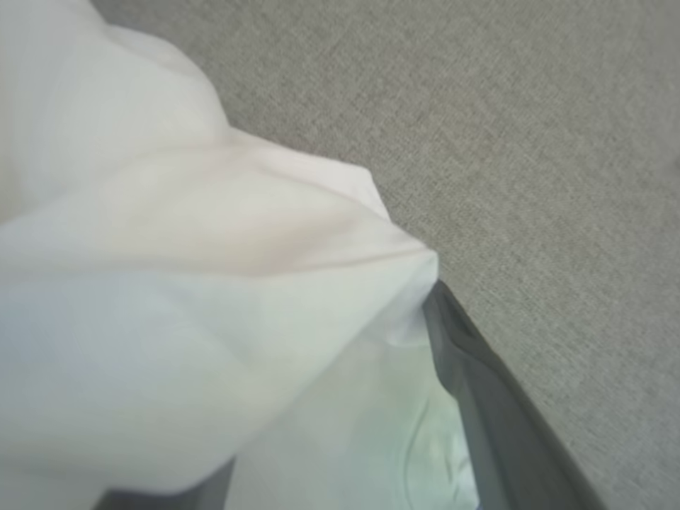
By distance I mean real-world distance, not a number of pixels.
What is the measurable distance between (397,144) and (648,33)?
0.435ft

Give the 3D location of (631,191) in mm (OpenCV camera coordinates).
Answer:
(111, -24, 129)

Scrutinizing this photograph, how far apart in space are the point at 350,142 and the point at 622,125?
11.0cm

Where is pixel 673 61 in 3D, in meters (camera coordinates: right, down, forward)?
(0.145, -0.084, 0.144)

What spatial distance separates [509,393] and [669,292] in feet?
0.370

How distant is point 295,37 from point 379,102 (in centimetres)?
3.1

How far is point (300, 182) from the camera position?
0.327 ft

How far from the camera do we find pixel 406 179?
0.107 metres

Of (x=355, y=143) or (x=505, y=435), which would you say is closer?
(x=505, y=435)

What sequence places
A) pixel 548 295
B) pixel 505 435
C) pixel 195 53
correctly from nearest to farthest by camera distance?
pixel 505 435 < pixel 195 53 < pixel 548 295

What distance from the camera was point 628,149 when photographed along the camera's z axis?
0.131m

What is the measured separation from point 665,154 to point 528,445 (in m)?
0.145

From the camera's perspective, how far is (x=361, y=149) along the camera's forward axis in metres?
0.104

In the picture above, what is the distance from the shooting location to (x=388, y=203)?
10.6cm

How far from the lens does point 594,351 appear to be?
12.1 cm

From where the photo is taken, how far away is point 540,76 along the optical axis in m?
0.123

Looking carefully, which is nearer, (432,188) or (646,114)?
(432,188)

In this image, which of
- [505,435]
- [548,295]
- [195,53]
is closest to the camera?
[505,435]

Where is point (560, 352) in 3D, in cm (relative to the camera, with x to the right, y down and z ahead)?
(7.5, 3.3, 11.8)

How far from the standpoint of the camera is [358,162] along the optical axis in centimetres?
10.4

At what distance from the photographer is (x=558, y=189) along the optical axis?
12.1 cm

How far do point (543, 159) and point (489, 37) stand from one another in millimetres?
46

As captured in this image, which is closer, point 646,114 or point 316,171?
point 316,171
